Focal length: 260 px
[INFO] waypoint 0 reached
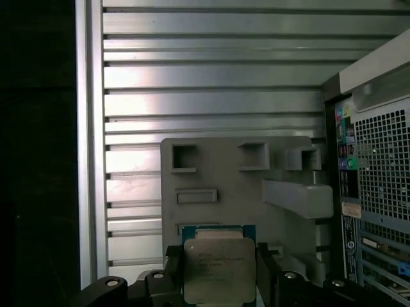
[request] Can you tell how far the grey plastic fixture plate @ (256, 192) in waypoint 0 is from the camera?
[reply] about 14.1 inches
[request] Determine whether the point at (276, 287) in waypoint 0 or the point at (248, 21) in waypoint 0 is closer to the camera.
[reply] the point at (276, 287) in waypoint 0
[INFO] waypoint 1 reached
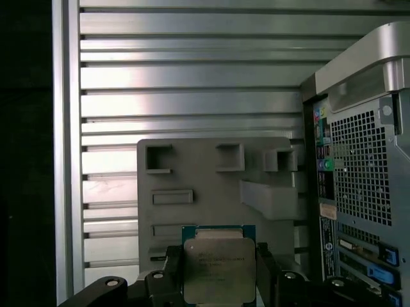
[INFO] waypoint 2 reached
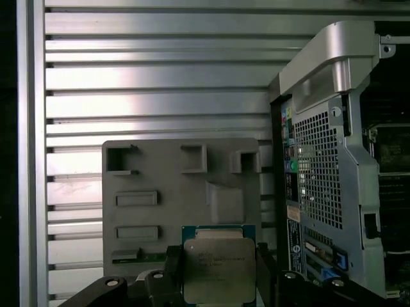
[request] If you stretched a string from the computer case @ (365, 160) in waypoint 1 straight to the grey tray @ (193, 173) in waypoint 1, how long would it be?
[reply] about 8.1 inches
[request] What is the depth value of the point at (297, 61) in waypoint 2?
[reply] about 10.6 inches
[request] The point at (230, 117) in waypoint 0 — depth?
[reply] about 14.5 inches
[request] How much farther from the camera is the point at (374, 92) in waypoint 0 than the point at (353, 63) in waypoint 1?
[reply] 1.5 inches
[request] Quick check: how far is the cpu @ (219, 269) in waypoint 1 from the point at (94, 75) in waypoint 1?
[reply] about 12.6 inches
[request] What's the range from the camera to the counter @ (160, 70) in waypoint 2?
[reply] about 14.3 inches
